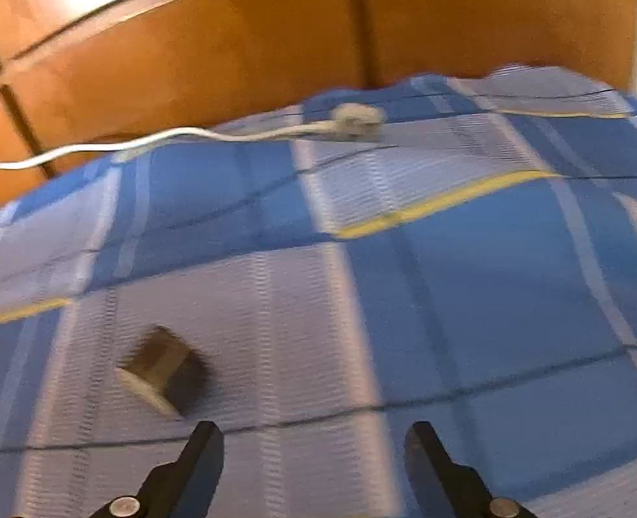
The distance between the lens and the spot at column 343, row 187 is 232 mm.
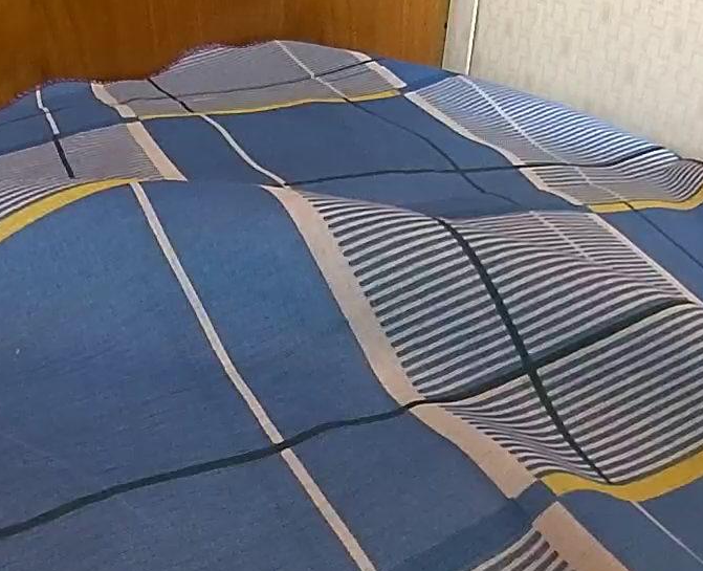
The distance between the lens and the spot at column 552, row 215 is 289 mm.
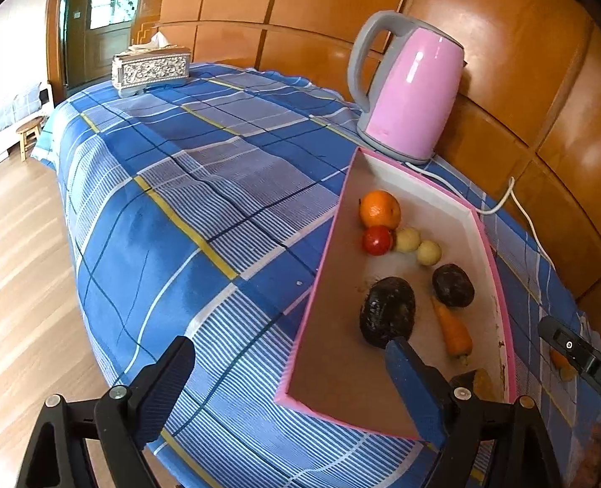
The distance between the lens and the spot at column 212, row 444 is 147 mm.
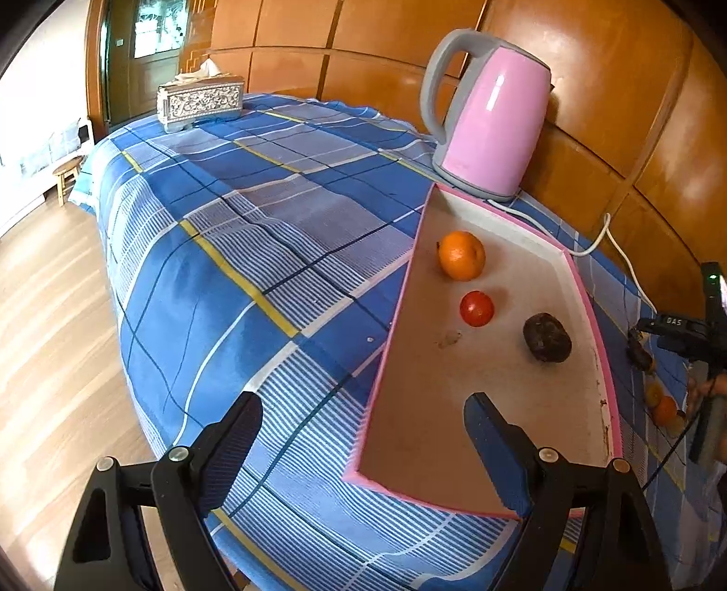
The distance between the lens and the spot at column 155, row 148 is 327 mm.
